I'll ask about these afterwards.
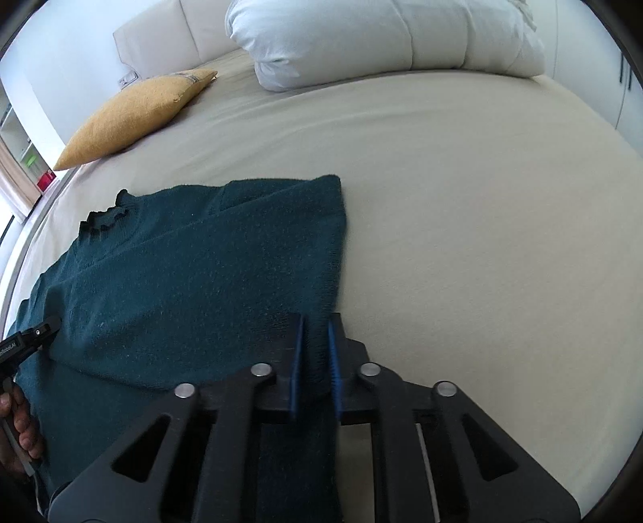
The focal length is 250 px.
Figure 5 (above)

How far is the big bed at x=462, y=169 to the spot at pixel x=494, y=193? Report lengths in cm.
3.5 centimetres
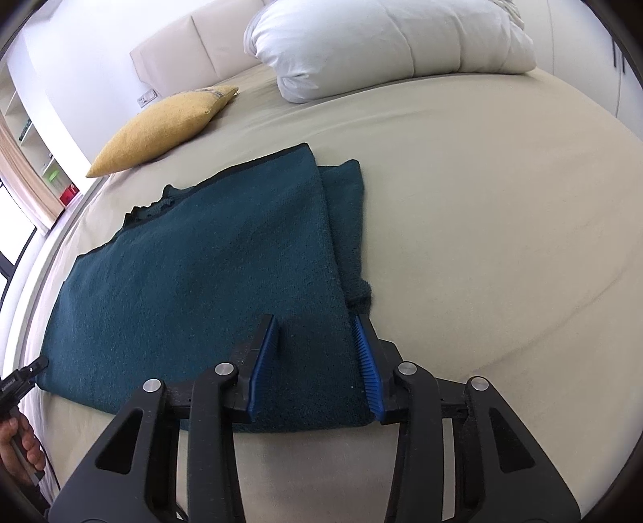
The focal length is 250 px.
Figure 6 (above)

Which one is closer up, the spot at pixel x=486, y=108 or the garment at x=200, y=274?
The garment at x=200, y=274
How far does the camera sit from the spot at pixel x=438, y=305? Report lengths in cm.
13.5 centimetres
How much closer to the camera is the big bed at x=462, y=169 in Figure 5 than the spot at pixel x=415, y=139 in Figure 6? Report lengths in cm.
6.5 centimetres
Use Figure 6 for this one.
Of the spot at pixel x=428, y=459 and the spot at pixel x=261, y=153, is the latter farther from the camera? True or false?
True
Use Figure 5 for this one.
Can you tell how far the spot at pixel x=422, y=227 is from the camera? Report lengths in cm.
15.3 centimetres
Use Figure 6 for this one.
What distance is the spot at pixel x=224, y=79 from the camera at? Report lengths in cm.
128.8 centimetres
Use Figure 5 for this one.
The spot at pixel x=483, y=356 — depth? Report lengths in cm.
10.3 centimetres
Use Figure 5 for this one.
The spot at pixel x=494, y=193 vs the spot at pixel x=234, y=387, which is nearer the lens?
The spot at pixel x=234, y=387
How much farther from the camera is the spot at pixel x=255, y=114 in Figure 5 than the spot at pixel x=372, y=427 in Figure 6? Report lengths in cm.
18.8 centimetres
